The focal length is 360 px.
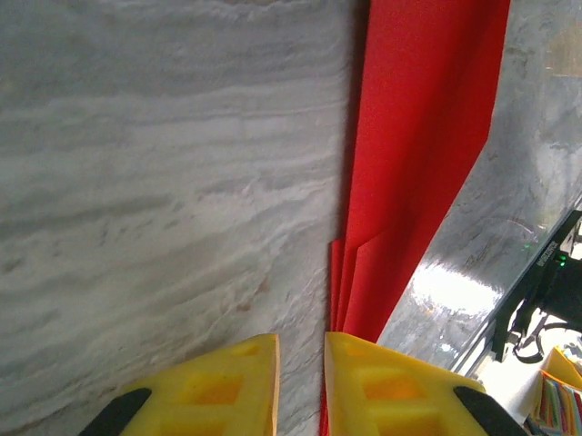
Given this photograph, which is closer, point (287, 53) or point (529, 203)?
point (287, 53)

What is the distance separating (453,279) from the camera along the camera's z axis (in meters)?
0.20

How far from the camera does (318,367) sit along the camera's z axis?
0.13m

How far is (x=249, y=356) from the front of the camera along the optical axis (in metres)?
0.08

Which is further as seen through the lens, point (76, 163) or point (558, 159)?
point (558, 159)

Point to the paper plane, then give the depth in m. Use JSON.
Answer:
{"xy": [427, 136], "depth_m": 0.133}

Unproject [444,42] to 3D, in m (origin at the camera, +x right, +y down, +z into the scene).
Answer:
(0.051, -0.061, 0.122)

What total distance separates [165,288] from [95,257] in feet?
0.06

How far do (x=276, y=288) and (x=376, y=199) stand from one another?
4.7 cm

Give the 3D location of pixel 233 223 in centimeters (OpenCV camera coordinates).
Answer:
(-1.5, 0.1, 8.8)

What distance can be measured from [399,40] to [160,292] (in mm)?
98

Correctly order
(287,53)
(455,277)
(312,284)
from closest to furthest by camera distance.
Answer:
(287,53)
(312,284)
(455,277)

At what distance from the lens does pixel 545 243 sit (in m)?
0.35

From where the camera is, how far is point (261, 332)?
0.11 metres

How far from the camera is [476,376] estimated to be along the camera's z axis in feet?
1.05

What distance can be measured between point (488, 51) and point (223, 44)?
117 millimetres

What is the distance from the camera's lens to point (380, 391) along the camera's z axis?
71 millimetres

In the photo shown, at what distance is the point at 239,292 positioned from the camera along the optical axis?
3.78 inches
